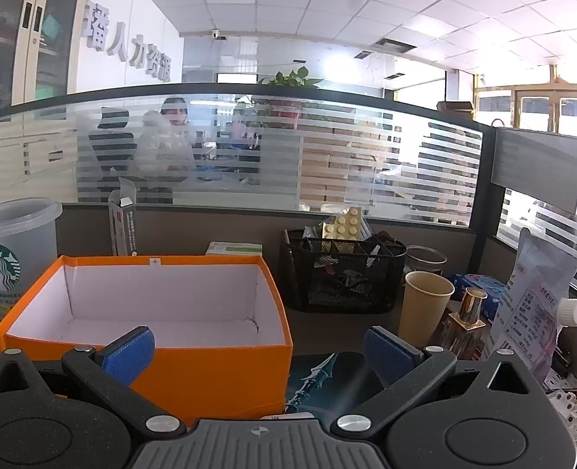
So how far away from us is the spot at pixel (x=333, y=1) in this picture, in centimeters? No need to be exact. 296 centimeters.
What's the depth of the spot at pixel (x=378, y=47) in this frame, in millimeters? 4378 millimeters.
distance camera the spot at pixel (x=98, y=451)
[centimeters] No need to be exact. 4 centimeters.
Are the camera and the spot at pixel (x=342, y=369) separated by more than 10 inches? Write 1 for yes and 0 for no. 1
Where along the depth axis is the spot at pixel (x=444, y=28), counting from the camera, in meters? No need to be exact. 3.07 meters.
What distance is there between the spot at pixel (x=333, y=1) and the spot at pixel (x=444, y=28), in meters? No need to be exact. 1.41 meters.
